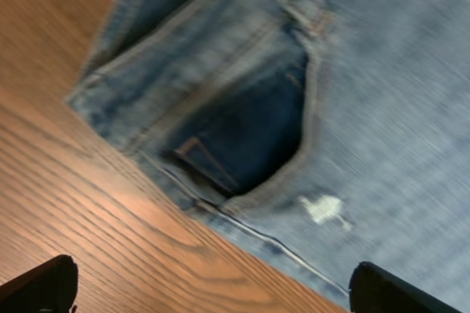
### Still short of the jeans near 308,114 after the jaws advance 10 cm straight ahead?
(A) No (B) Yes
A

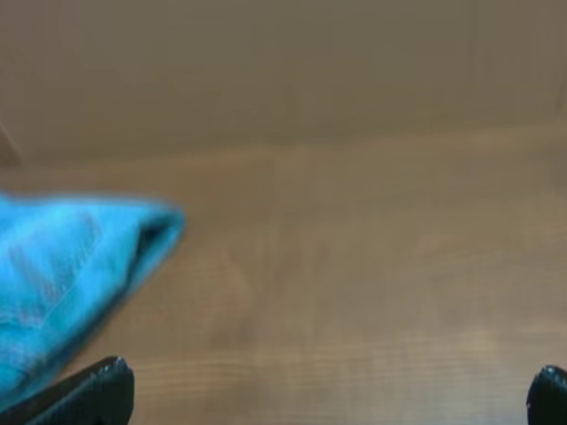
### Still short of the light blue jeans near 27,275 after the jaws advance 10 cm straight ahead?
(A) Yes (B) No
A

